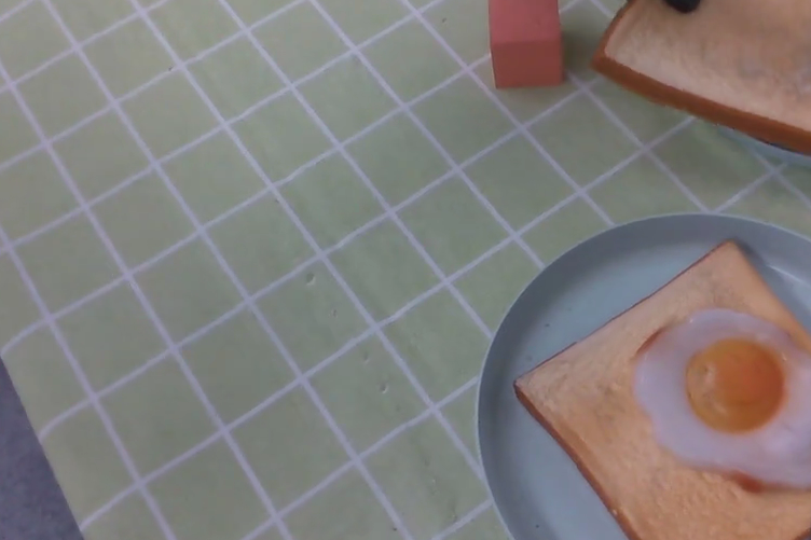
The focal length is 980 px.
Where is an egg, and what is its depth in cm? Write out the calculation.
Position in the image: (740, 393)
Edge pixels: (690, 465), (789, 336)
Apparent span = √((789 − 690)² + (465 − 336)²) = 163 px
Physical span ≈ 6.7 cm
Depth = focal length × physical span / apparent span = 980 × 6.7 / 163 = 40.3 cm
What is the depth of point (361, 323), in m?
0.445
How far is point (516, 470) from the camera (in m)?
0.406
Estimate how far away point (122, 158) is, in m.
0.497
